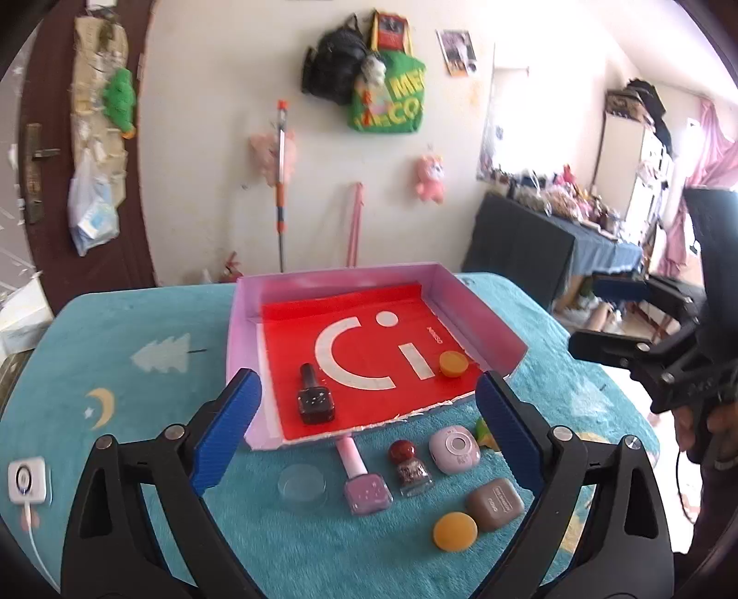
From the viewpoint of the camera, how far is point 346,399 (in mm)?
291

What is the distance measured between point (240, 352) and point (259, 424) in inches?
3.36

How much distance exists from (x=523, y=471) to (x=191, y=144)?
1.385 metres

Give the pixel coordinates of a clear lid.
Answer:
[302,482]

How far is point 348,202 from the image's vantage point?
4.309ft

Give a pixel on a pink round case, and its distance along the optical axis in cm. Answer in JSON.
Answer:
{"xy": [455, 449], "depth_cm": 22.3}

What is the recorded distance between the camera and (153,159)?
900 mm

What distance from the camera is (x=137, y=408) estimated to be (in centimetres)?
22.3

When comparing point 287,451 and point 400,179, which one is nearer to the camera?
point 287,451

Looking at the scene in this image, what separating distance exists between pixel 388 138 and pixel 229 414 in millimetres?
1362

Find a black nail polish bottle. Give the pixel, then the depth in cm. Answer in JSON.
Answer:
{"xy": [315, 400], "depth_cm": 25.9}

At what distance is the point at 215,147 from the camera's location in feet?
3.234

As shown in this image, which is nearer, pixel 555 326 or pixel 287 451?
pixel 287 451

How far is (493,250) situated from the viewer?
146.8 cm

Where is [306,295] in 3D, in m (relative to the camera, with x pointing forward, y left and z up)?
(0.397, 0.084, -0.001)

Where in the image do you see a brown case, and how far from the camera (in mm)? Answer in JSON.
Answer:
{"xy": [496, 502], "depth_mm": 178}

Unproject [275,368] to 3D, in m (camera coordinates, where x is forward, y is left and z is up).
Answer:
(0.316, 0.107, -0.088)

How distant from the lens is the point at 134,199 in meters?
0.893

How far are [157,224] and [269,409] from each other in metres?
1.284

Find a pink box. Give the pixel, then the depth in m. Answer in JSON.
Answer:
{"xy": [480, 313], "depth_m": 0.367}

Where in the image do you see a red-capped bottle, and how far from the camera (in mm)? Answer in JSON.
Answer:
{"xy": [408, 466], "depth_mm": 208}

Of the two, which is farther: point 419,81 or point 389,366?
point 419,81

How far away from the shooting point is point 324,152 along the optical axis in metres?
1.150
